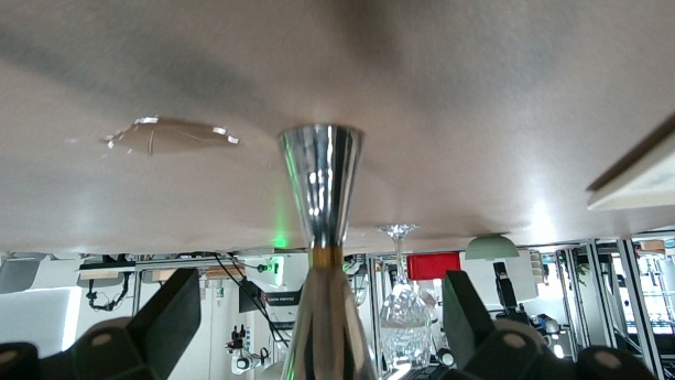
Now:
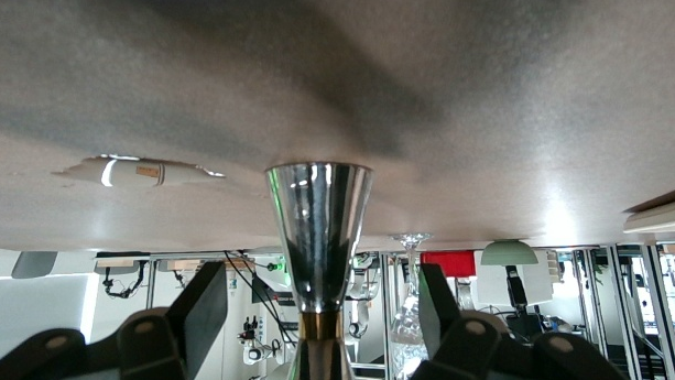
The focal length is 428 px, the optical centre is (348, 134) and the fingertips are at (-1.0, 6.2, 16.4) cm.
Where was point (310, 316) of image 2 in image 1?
[317, 251]
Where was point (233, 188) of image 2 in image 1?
[245, 158]
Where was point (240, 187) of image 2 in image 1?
[252, 156]
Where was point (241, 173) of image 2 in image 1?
[255, 138]
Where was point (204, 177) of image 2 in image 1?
[219, 143]
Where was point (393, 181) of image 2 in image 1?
[384, 148]
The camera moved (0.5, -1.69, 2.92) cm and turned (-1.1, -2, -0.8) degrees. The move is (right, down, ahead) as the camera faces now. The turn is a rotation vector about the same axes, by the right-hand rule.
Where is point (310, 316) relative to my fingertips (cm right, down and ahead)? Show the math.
Same point in image 1: (317, 251)
Lens distortion: small
Corrected for the turn = (317, 251) rotated by (1.1, 2, 0.8) degrees = (331, 242)
Disparity in y = 242 - 316 = -74 px
Pixels from centre = 242 - 134 = 108 px
Depth = (focal length * move down - pixels from centre * move ahead) / disparity = (428 * (-1.69) - 108 * 2.92) / (-74) = (-723.32 - 315.36) / (-74) = -1038.68 / (-74) = 14.0 cm
Right of the camera = (x - centre x) * depth / focal length = (310 - 348) * 14.0 / 428 = -1.2 cm
Down from the camera = (y - centre y) * depth / focal length = (316 - 134) * 14.0 / 428 = 6.0 cm
Offset = (right, down, depth) - fingertips = (-1.2, 6.0, 14.0) - (-1.0, 6.2, 16.4) = (-0.2, -0.2, -2.4) cm
If I closed now, would that point be between the fingertips? yes
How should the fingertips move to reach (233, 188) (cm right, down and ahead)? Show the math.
Same point in image 1: (245, 158)
Lens distortion: small
Corrected for the turn = (245, 158) rotated by (1.1, 2, 0.8) degrees = (260, 148)
Disparity in y = 148 - 188 = -40 px
Pixels from centre = 148 - 134 = 14 px
Depth = (focal length * move down - pixels from centre * move ahead) / disparity = (428 * (-1.69) - 14 * 2.92) / (-40) = (-723.32 - 40.88) / (-40) = -764.2 / (-40) = 19.1 cm
Right of the camera = (x - centre x) * depth / focal length = (233 - 348) * 19.1 / 428 = -5.1 cm
Down from the camera = (y - centre y) * depth / focal length = (188 - 134) * 19.1 / 428 = 2.4 cm
Offset = (right, down, depth) - fingertips = (-5.1, 2.4, 19.1) - (-1.0, 6.2, 16.4) = (-4.1, -3.8, 2.7) cm
If I closed now, would that point be between the fingertips? no
